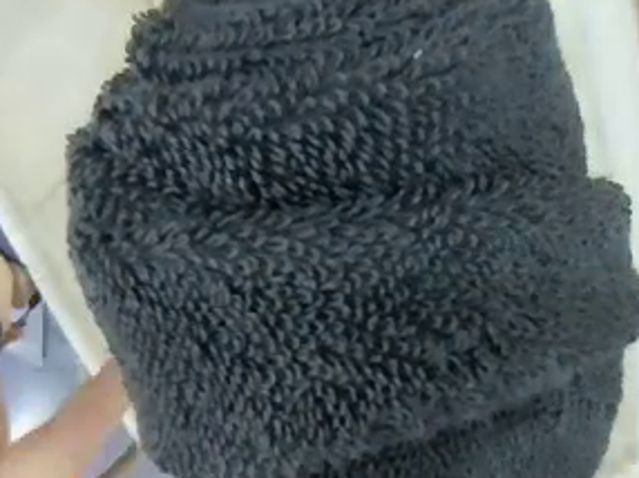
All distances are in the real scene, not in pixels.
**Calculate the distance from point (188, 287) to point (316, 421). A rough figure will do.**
2 centimetres

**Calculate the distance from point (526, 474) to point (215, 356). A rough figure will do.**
4 centimetres

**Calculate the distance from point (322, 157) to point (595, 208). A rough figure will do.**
3 centimetres

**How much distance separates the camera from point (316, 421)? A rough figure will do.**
9 centimetres

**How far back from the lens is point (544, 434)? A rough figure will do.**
9 centimetres

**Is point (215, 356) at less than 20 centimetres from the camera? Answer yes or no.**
yes

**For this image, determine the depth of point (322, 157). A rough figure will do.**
8 centimetres

